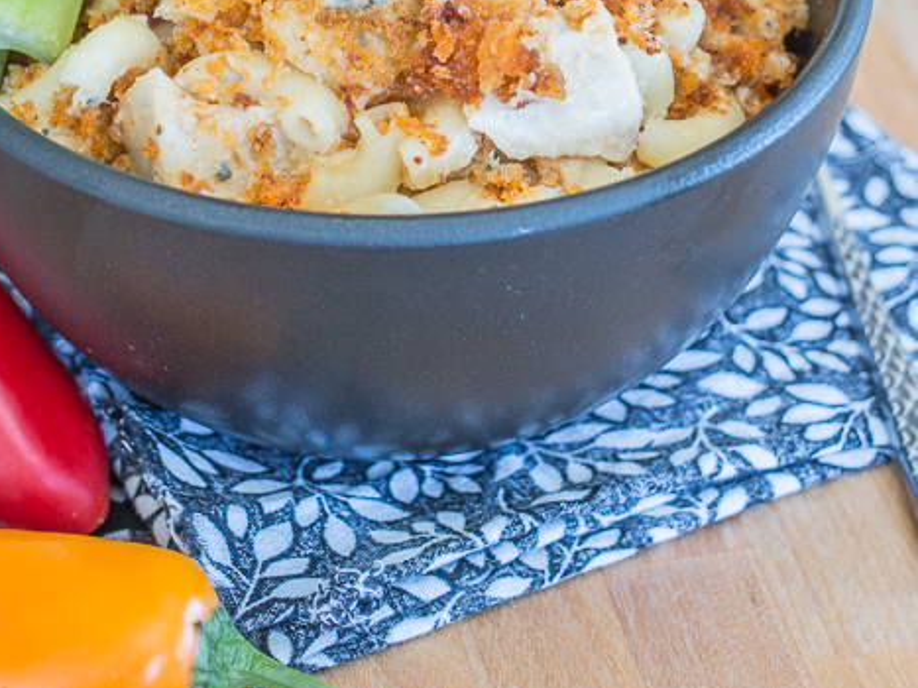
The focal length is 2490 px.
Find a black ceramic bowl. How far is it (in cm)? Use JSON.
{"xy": [409, 280], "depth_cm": 34.4}
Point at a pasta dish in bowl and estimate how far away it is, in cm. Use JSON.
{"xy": [441, 59], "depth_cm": 36.7}
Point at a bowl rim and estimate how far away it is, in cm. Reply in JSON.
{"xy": [405, 229], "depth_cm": 33.9}
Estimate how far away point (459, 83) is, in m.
0.37
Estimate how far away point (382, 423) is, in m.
0.37
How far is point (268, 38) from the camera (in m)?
0.37
